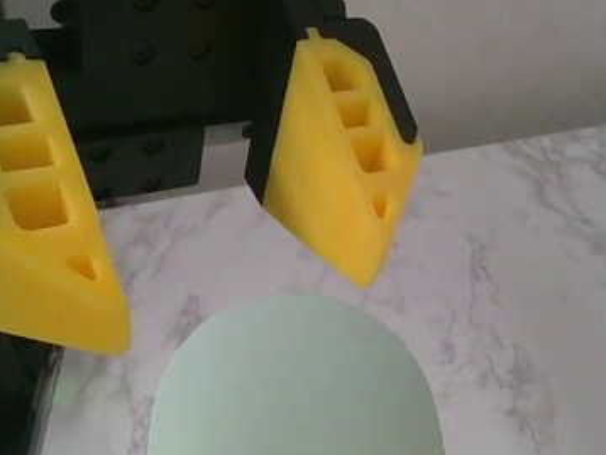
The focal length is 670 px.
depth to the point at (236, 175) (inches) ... 30.7
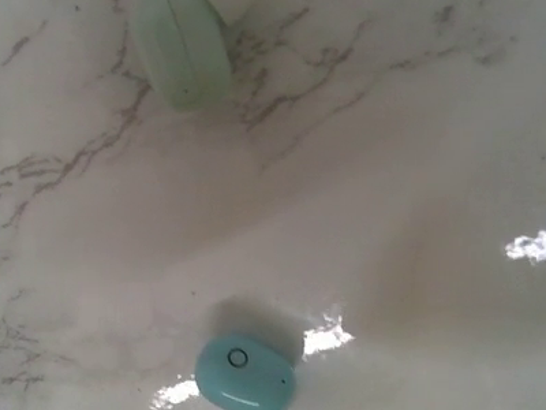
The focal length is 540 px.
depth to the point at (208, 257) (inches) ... 4.4
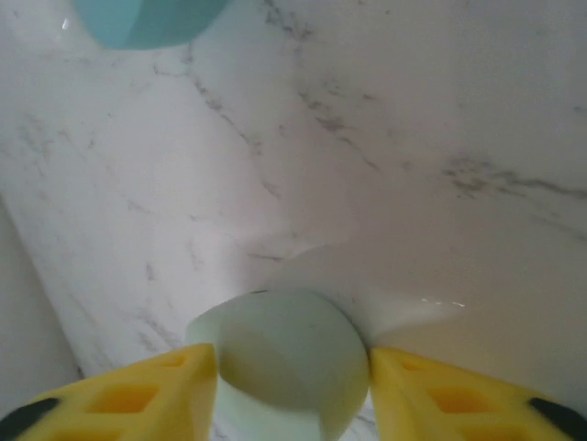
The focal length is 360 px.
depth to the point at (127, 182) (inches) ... 6.6
